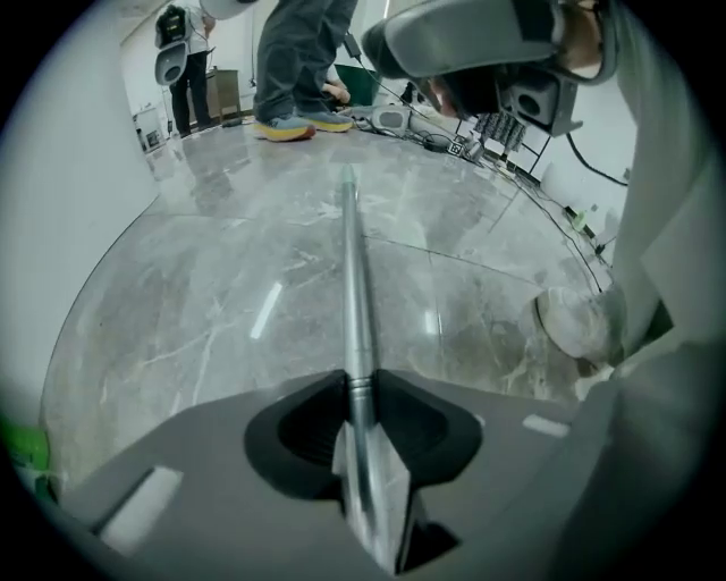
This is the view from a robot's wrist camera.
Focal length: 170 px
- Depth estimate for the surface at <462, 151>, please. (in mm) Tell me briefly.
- The depth of the surface at <462, 151> is 675 millimetres.
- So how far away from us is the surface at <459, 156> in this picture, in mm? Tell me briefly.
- From the lens, the surface at <459, 156> is about 699 millimetres away.
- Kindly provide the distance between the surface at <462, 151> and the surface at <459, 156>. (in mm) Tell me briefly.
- The distance of the surface at <462, 151> from the surface at <459, 156> is about 28 millimetres.
